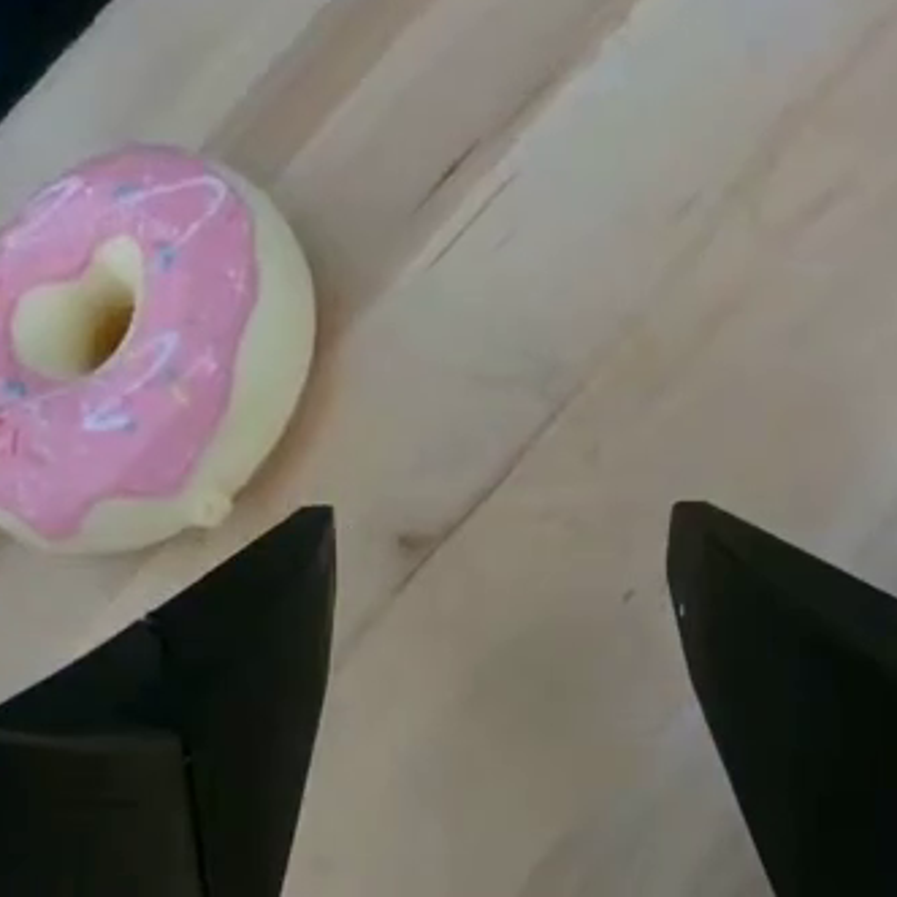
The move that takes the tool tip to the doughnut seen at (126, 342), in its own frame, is 71 millimetres to the left, 7 millimetres up and 70 millimetres forward.
